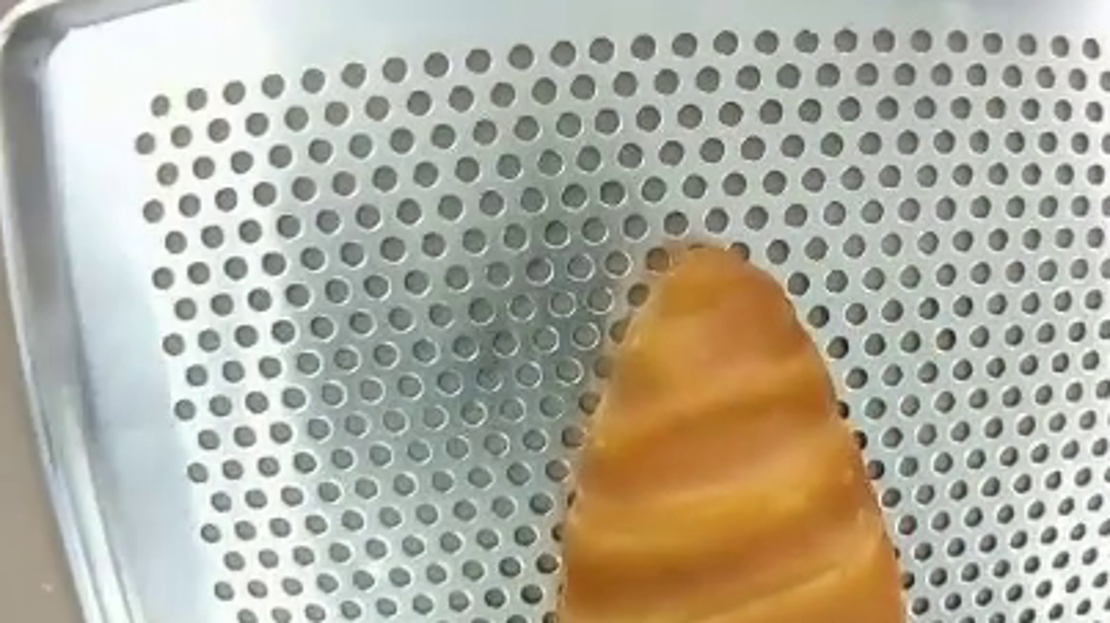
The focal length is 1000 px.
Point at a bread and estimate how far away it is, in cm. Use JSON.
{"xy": [731, 610], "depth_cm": 17.2}
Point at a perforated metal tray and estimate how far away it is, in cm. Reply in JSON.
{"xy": [345, 194], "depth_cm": 18.8}
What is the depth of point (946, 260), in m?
0.20
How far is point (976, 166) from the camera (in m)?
0.20
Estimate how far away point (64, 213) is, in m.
0.18
